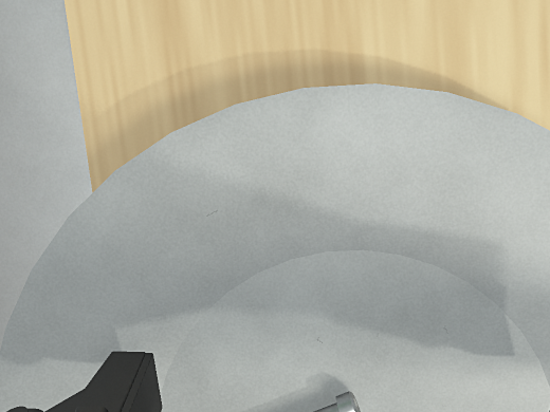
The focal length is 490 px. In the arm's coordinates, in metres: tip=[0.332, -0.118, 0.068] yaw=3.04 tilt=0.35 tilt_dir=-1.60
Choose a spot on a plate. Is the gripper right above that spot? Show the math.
Plate: at (356, 293)
Spot straight below the gripper: (351, 354)
Offset right in the image ≈ 0.001 m
Offset up in the image ≈ 0.019 m
Image right, in the arm's axes = (cos(yaw), sin(yaw)) = (cos(3.04), sin(3.04)) = (-0.995, 0.101)
Image up, in the arm's axes = (-sin(yaw), cos(yaw)) = (-0.101, -0.995)
Move = offset right * image right + offset up * image up = 0.001 * (-0.995, 0.101) + 0.019 * (-0.101, -0.995) = (-0.003, -0.019) m
Target = tip + move = (0.332, -0.118) + (-0.003, -0.019) = (0.329, -0.137) m
Distance to move = sqrt((-0.003)^2 + (-0.019)^2) = 0.019 m
Lined up (within 0.02 m)? 0.019 < 0.02, so yes
